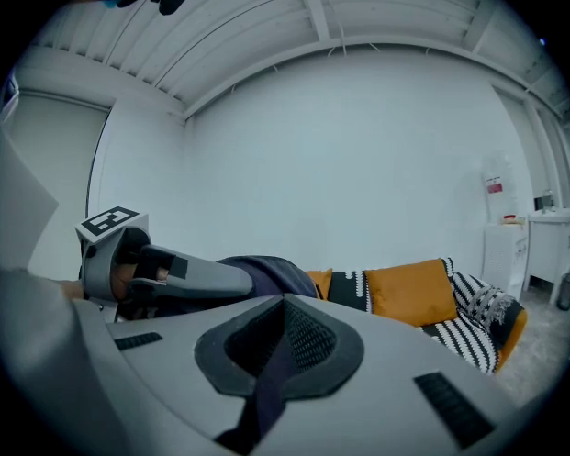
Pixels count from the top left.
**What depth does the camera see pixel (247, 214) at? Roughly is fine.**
About 1198 millimeters.

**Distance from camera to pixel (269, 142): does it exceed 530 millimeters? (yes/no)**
Yes.

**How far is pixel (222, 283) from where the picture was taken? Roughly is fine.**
Looks like 104 millimeters.

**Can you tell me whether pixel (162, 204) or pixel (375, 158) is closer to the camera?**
Pixel (375, 158) sits closer.

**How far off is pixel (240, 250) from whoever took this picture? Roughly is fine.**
Roughly 1241 millimeters from the viewpoint.

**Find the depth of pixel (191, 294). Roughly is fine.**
Around 88 millimeters.

